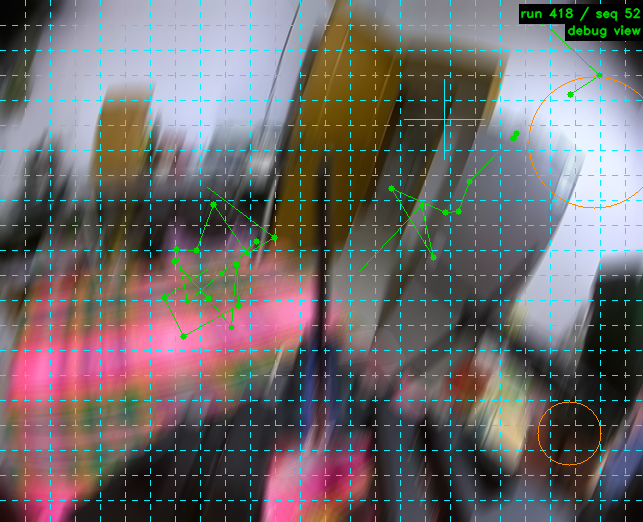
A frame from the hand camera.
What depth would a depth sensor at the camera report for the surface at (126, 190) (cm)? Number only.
78.9
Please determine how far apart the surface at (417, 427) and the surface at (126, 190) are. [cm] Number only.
120.2
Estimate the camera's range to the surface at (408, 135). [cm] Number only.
307.4
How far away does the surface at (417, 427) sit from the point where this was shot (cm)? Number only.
6.3
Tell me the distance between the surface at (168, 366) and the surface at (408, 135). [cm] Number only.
388.7
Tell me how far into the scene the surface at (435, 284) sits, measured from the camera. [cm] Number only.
108.1
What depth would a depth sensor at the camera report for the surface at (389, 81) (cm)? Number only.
136.6
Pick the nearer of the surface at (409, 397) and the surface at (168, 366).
surface at (168, 366)
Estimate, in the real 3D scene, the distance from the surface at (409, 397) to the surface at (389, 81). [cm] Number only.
197.6
